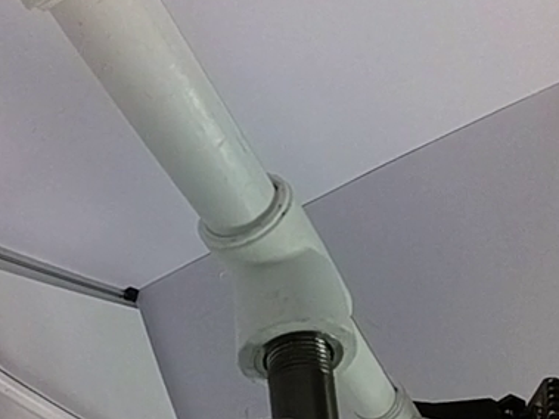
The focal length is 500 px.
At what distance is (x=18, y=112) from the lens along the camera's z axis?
0.45 m

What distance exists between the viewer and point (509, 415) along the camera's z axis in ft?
0.98

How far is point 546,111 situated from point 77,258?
84.6 cm

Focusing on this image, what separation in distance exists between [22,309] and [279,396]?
55.9 centimetres

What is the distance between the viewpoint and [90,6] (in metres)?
0.10

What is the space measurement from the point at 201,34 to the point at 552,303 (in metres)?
0.65

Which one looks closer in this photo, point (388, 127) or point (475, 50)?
point (475, 50)

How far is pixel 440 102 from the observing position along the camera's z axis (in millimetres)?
762

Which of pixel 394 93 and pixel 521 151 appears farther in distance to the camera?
pixel 521 151

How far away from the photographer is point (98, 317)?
739 millimetres

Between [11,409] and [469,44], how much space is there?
2.436ft

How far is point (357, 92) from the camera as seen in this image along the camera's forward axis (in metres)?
0.66

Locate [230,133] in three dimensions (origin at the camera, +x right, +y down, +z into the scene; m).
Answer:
(-0.014, -0.022, 0.143)

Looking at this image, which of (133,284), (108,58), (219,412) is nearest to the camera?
(108,58)

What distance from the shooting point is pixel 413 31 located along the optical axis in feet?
1.94

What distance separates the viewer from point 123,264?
0.82 meters

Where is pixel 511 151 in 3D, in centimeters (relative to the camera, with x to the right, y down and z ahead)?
(40.5, -10.9, 81.8)

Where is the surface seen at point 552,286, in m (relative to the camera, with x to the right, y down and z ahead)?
(0.441, 0.119, 0.723)

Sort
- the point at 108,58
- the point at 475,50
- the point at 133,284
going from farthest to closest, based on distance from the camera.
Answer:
the point at 133,284, the point at 475,50, the point at 108,58

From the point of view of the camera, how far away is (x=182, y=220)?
2.556 ft

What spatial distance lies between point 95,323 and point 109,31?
69.3 cm

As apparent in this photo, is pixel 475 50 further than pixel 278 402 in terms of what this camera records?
Yes

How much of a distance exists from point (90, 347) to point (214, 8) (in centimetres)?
49.9
